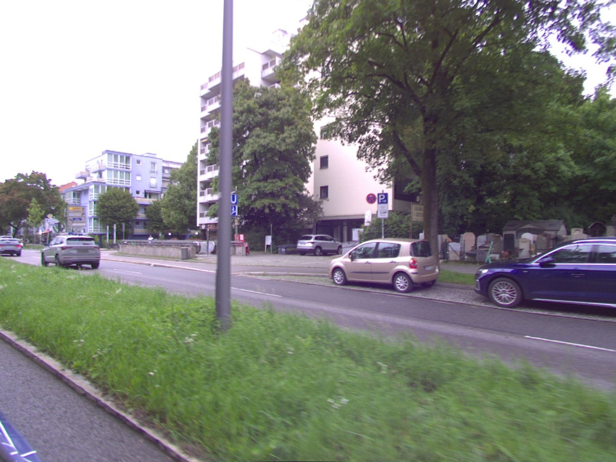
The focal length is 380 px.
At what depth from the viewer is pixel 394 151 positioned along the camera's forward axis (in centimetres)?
1724

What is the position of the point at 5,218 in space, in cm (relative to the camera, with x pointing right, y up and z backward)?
(-5911, 246, -7392)

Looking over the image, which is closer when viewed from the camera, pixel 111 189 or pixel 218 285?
pixel 218 285

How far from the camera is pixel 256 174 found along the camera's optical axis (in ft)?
96.0

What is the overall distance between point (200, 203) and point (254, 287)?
4276cm

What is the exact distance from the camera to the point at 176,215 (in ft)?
177

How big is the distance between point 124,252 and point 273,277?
69.1 feet

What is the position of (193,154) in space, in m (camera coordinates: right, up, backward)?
(-17.48, 11.33, -58.51)

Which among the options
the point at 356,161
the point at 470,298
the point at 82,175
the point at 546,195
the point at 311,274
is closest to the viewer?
the point at 470,298

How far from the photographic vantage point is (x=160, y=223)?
69365mm

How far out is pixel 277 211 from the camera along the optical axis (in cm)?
3201

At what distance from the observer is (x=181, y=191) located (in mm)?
55222

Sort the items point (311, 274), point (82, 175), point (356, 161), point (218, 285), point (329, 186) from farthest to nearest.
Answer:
point (82, 175) > point (329, 186) > point (356, 161) > point (311, 274) > point (218, 285)

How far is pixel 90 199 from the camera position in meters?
64.8

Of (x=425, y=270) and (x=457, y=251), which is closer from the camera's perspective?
(x=425, y=270)

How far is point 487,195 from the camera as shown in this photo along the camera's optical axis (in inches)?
1030

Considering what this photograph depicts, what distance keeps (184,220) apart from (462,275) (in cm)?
4726

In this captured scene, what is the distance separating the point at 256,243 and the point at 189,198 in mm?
28997

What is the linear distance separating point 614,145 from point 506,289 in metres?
21.7

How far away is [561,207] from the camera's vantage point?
25173 mm

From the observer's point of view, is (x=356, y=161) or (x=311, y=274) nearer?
(x=311, y=274)

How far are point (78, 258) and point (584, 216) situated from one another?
28844 millimetres

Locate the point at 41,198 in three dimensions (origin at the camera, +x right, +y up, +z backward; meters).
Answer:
(-48.48, 5.68, -69.05)
